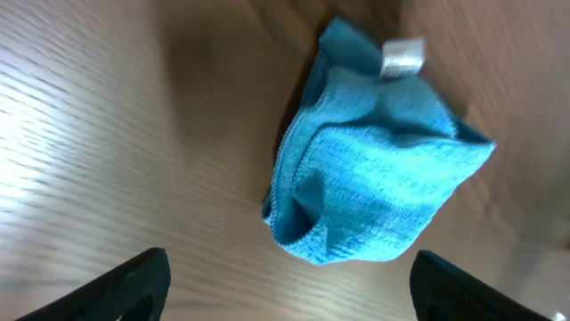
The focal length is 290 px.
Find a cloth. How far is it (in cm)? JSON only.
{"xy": [378, 154], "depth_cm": 16.1}
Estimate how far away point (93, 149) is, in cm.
14.7
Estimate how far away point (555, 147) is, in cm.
36.4
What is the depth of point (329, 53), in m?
0.17
